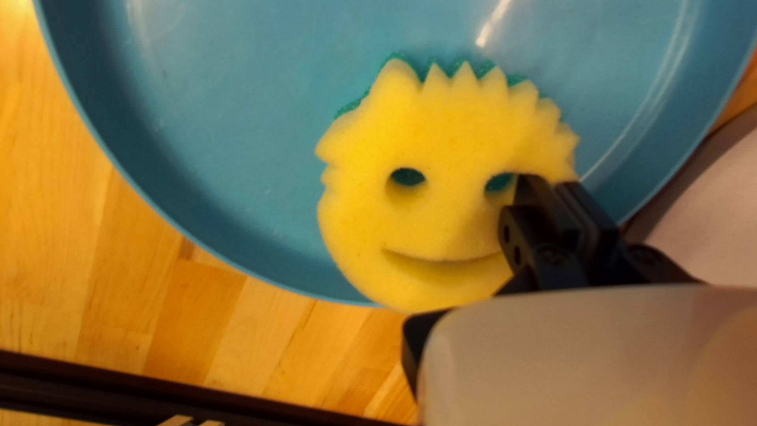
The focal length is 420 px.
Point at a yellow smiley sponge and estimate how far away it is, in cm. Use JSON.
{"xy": [427, 151], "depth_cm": 14.2}
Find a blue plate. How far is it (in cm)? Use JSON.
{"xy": [211, 83], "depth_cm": 16.4}
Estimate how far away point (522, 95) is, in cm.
13.6
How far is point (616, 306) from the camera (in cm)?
7.6
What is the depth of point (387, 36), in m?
0.163
